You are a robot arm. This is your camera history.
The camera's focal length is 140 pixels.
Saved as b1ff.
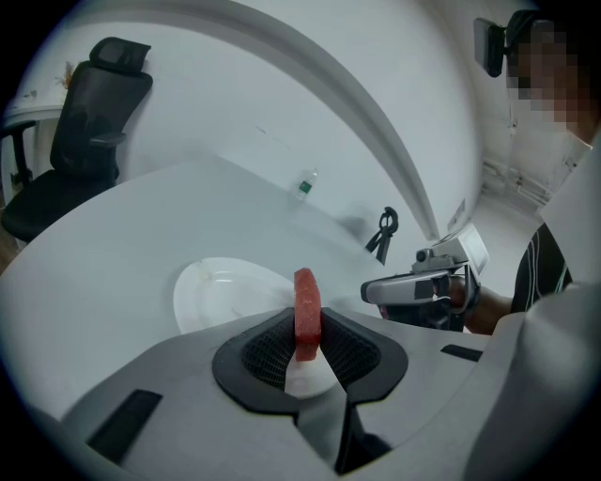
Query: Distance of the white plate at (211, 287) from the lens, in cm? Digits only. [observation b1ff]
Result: 11.2
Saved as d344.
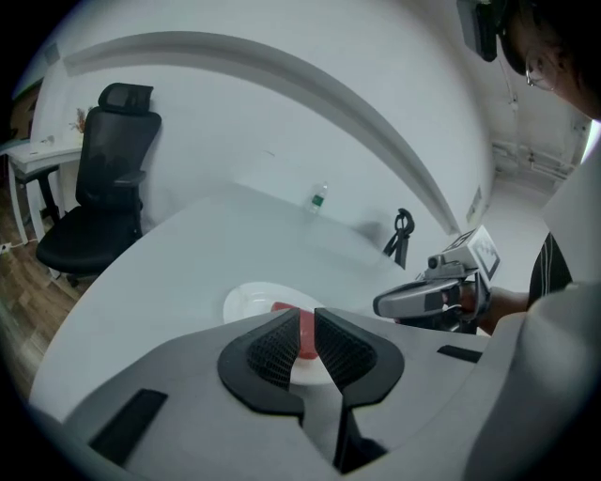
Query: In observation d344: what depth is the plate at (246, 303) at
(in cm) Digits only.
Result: 15.9
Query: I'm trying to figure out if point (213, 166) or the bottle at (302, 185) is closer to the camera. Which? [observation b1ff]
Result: point (213, 166)
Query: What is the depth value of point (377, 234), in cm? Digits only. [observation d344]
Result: 120.0
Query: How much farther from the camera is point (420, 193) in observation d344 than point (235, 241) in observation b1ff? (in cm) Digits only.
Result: 90.0
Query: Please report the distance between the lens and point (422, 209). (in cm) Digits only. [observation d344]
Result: 120.1
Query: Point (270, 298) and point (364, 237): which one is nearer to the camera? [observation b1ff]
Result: point (270, 298)
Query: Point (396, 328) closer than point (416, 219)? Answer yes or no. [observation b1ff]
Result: yes
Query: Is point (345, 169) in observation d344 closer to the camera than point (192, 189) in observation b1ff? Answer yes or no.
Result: no
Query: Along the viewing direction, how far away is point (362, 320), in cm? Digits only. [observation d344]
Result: 8.1
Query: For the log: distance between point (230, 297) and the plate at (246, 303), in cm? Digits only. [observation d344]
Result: 2.1
